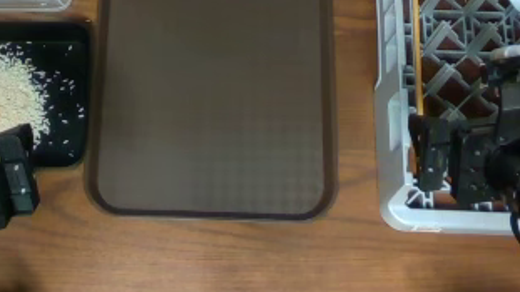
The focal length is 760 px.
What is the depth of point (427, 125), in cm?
63.3
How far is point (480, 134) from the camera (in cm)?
61.5
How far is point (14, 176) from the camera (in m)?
0.58
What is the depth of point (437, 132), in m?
0.63
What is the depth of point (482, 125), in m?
0.63
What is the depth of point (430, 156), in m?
0.64
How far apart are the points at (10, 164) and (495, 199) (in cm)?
40.0
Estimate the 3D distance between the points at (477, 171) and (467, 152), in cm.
2.1
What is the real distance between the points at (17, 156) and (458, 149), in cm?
35.1
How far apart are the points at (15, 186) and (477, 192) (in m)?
0.38
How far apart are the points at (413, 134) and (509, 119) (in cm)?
9.7
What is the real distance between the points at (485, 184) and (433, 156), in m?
0.05
